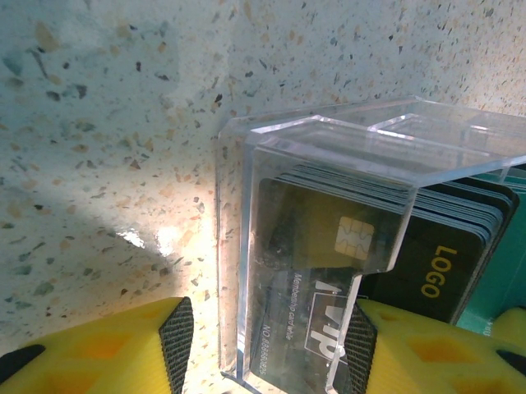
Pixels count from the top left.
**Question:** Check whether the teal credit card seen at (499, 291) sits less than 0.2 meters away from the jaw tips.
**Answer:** yes

